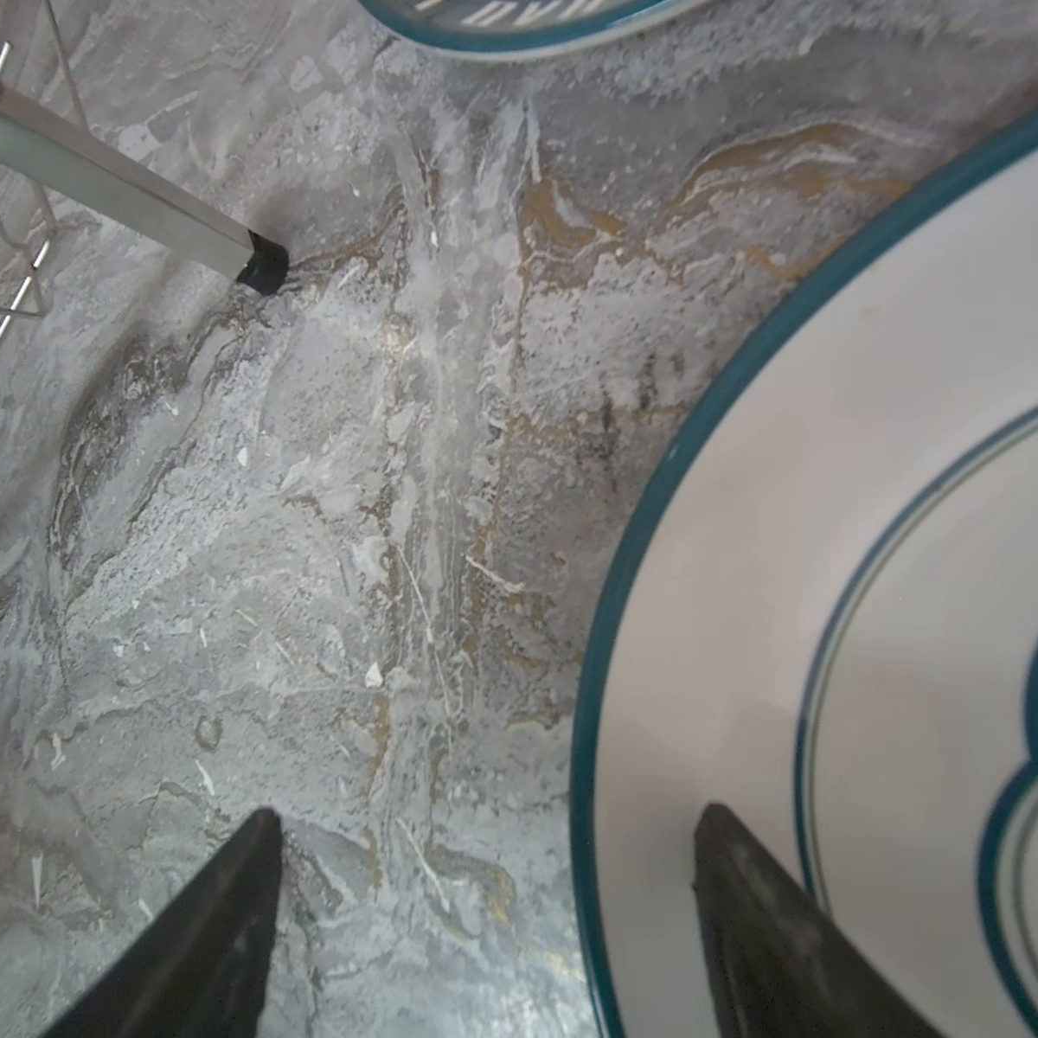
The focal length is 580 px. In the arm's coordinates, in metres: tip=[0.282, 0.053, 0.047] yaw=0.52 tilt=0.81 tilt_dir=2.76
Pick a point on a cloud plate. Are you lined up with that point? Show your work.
Cloud plate: at (955, 539)
Where the gripper would land, going straight down: (570, 781)
Offset right in the image ~ 0.067 m
Offset up in the image ~ 0.045 m
Image right, in the arm's axes = (cos(yaw), sin(yaw)) = (cos(0.52), sin(0.52)) = (0.868, 0.497)
Image up, in the arm's axes = (-sin(yaw), cos(yaw)) = (-0.497, 0.868)
Move = offset right * image right + offset up * image up = 0.067 * (0.868, 0.497) + 0.045 * (-0.497, 0.868) = (0.036, 0.072) m
New position = tip + move = (0.282, 0.053) + (0.036, 0.072) = (0.318, 0.125) m
Distance to move = sqrt(0.036**2 + 0.072**2) = 0.080 m
Lined up (within 0.02 m)? 0.080 >= 0.02, so no
